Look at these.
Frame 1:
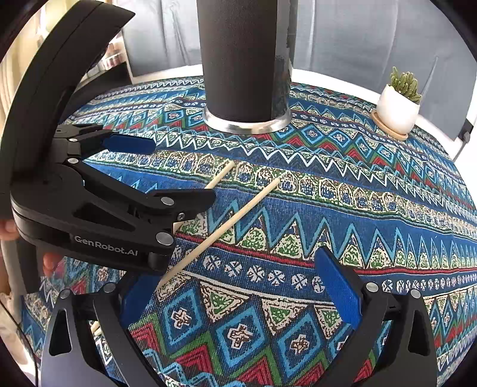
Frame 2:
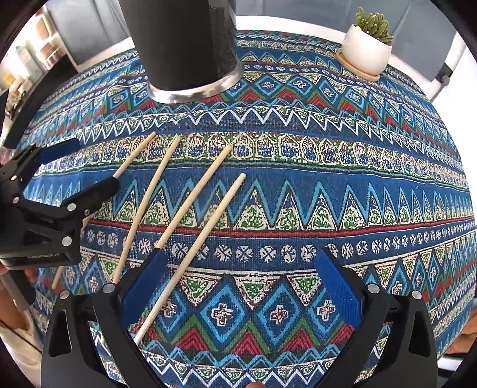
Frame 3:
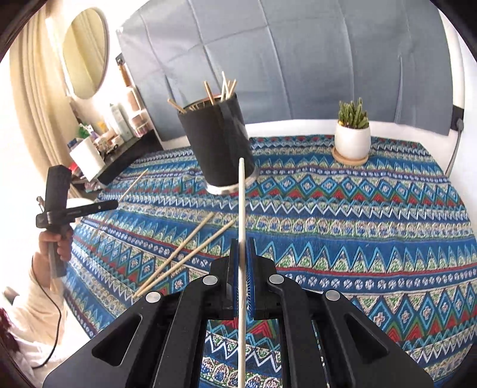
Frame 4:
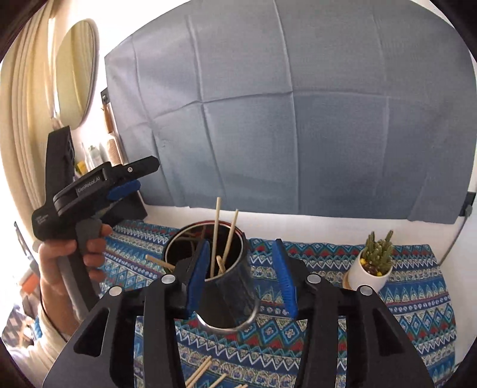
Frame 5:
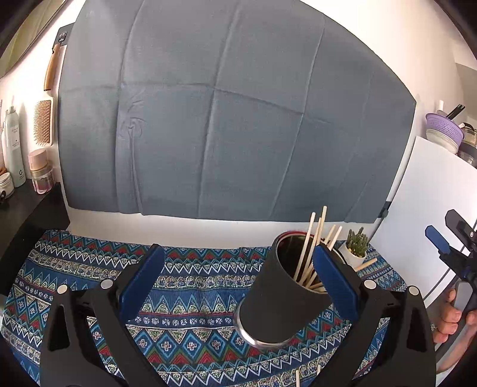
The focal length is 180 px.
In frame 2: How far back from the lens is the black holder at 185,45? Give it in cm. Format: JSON {"value_cm": 11}
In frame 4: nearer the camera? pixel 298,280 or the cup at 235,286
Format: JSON {"value": "pixel 298,280"}
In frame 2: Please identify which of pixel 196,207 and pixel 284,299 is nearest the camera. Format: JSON {"value": "pixel 284,299"}
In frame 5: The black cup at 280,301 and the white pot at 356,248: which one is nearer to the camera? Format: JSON {"value": "black cup"}
